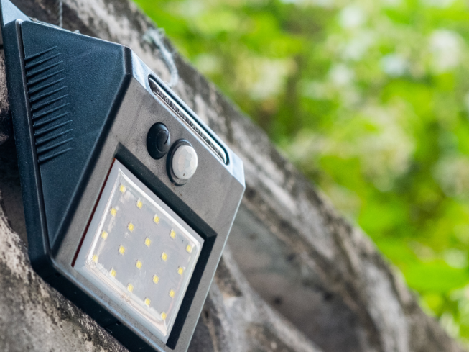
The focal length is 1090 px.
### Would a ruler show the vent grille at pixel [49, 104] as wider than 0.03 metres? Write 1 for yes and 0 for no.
0

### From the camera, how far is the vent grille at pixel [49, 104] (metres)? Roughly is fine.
Around 0.38 metres

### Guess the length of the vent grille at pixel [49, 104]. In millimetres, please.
Around 37 millimetres

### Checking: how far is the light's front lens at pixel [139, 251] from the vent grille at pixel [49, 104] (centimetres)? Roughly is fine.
Around 6 centimetres

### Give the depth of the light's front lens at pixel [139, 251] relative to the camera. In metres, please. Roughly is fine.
Around 0.38 metres

